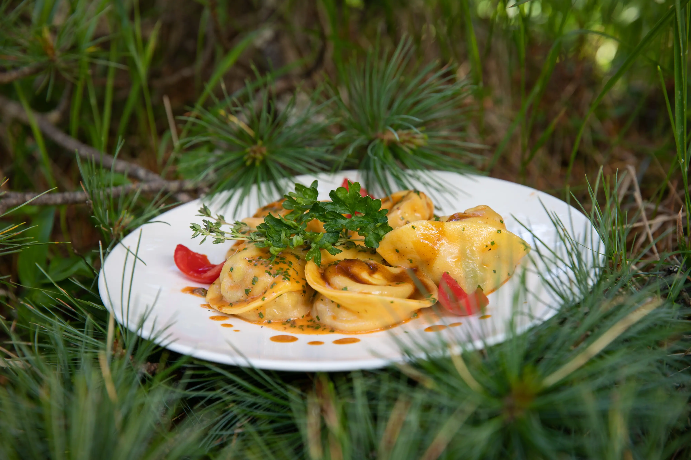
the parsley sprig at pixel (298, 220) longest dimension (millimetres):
105
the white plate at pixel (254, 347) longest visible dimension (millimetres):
250
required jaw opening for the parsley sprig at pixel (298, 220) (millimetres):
43
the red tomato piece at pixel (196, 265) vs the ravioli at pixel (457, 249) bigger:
ravioli
